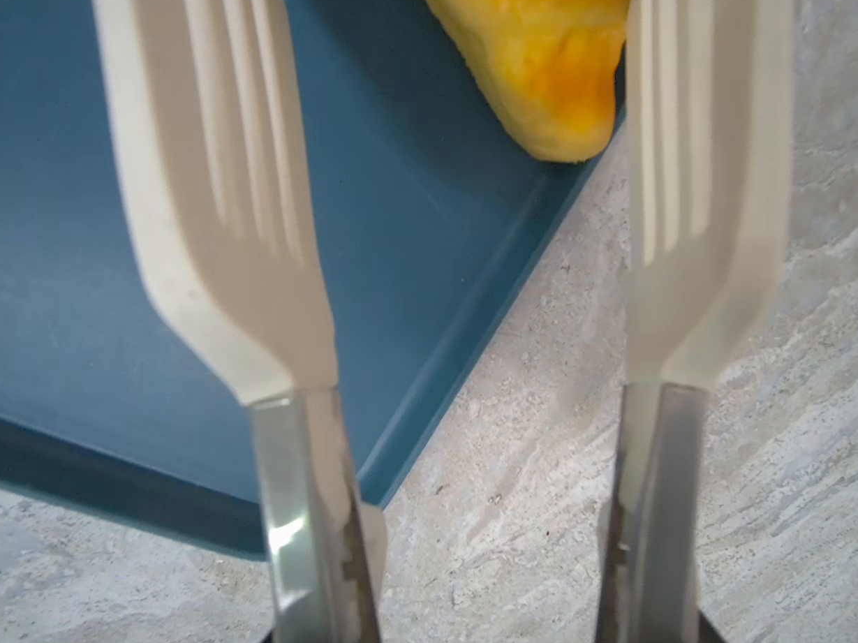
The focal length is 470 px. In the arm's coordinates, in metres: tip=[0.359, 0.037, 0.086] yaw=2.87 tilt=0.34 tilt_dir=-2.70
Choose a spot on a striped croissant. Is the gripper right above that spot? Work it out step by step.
Striped croissant: pixel (526, 1)
Spot straight below the gripper: (429, 431)
Offset right in the picture ≈ 0.016 m
Offset up in the picture ≈ 0.105 m
Picture right, in the arm's axes = (cos(yaw), sin(yaw)) = (cos(2.87), sin(2.87)) = (-0.963, 0.268)
Picture up, in the arm's axes = (-sin(yaw), cos(yaw)) = (-0.268, -0.963)
Move = offset right × picture right + offset up × picture up = 0.016 × (-0.963, 0.268) + 0.105 × (-0.268, -0.963) = (-0.044, -0.097) m
Target = tip + move = (0.359, 0.037) + (-0.044, -0.097) = (0.315, -0.060) m
Length of the move = √((-0.044)² + (-0.097)²) = 0.107 m
Lined up (within 0.02 m)? 0.107 ≥ 0.02, so no
